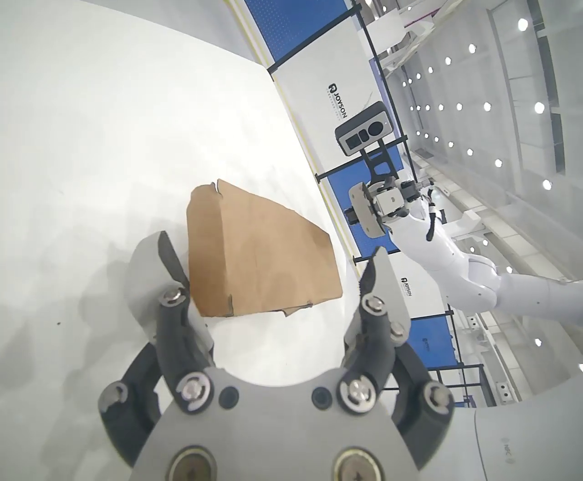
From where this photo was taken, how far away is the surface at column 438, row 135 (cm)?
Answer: 520.2 centimetres
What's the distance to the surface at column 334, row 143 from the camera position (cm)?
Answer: 267.5 centimetres
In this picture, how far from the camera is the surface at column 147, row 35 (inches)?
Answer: 8.0 inches
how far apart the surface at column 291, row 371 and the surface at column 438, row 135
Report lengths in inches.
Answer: 273.9 inches
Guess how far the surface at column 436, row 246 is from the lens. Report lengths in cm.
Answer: 36.6 centimetres
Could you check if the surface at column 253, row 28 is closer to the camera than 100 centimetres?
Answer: No
